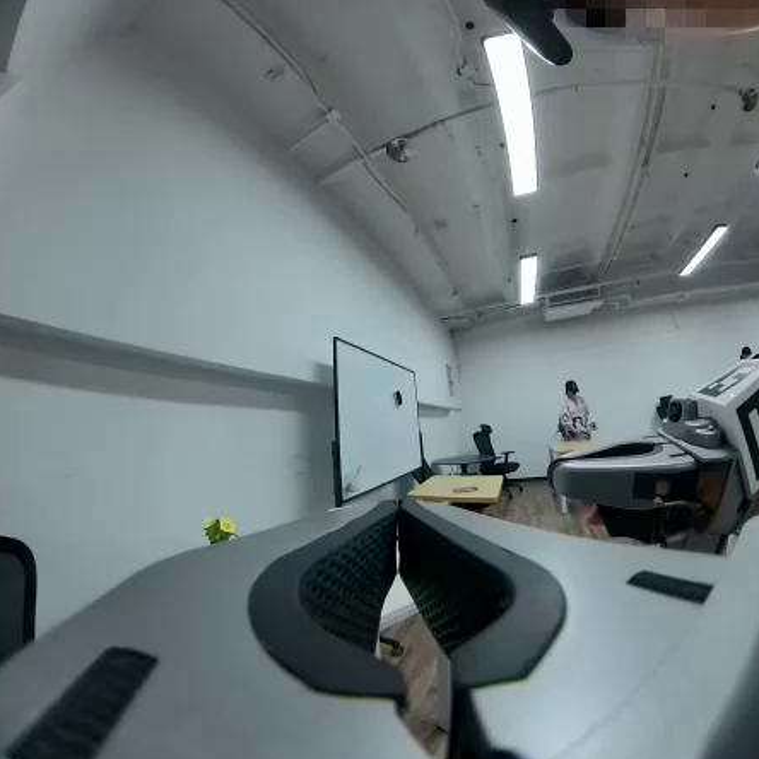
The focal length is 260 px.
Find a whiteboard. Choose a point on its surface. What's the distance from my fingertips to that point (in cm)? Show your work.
Where the fingertips would meet: at (411, 488), depth ≈ 11.0 cm
Whiteboard: at (376, 417), depth ≈ 171.8 cm
Ahead = object depth − fingertip depth = 171.8 − 11.0 = 160.8 cm
Right of the fingertips ≈ -12.0 cm
Down from the fingertips ≈ 26.8 cm
Total distance = √(ahead² + right² + down²) = √(160.8² + (-12.0)² + 26.8²) = 163.5 cm
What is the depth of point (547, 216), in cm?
266.8
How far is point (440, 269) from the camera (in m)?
3.279
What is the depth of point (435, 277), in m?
3.565
